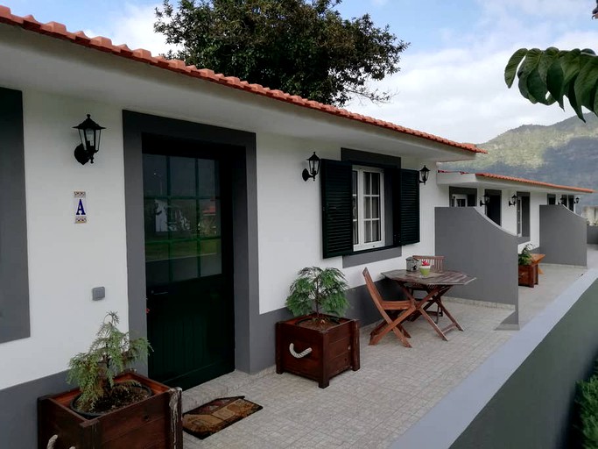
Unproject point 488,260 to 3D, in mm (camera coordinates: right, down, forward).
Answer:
(3439, 645, 8094)

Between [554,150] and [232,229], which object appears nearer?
[232,229]

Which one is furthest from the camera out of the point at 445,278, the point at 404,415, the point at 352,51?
the point at 352,51

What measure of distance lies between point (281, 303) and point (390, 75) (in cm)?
1131

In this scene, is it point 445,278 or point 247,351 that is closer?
point 247,351

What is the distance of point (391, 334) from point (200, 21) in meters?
10.7

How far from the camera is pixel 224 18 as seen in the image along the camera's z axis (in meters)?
12.4

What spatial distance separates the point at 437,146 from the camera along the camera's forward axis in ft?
22.9

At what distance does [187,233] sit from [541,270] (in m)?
12.3

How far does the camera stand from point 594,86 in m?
1.89

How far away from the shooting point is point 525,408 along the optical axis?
9.58ft

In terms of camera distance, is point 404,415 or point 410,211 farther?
point 410,211

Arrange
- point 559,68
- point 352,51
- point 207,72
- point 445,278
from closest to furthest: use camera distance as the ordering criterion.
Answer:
point 559,68 < point 207,72 < point 445,278 < point 352,51

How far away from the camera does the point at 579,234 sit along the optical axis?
14.0 m

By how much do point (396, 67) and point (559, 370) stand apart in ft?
40.6

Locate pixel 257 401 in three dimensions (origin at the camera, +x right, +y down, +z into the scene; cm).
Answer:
(-41, 177, 446)

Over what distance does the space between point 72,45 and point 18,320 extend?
6.26 feet

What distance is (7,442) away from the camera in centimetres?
306

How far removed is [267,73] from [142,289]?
10.0m

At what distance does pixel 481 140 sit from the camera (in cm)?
7612

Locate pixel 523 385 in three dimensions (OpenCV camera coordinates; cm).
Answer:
(141, 101, 280)

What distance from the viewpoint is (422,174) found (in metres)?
8.33

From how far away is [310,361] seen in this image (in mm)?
4895
